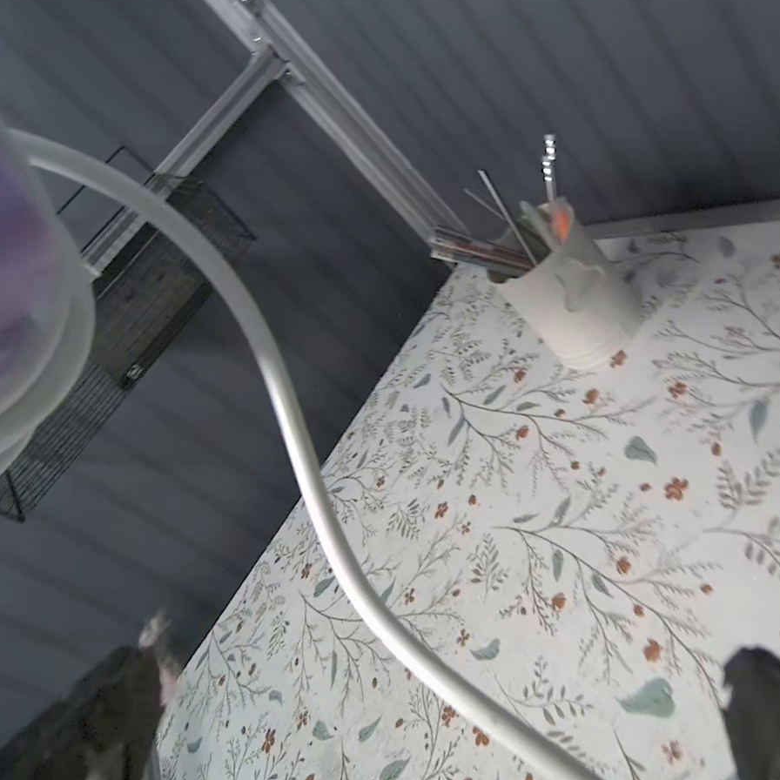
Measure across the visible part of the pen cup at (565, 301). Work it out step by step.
Real size ~ 8.2 cm
Edge pixels: (534, 330), (609, 262)
Size in the image = sqrt((609 - 534)**2 + (330 - 262)**2) = 101 px
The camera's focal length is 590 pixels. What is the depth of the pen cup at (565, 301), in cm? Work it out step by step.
Distance from the camera = focal length * real size / size in the image = 590 * 8.2 / 101 = 47.9 cm
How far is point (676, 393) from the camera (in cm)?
44.7
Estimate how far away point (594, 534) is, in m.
0.422
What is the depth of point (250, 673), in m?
0.625
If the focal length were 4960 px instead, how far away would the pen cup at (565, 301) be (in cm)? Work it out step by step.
Distance from the camera = focal length * real size / size in the image = 4960 * 8.2 / 101 = 402.7 cm
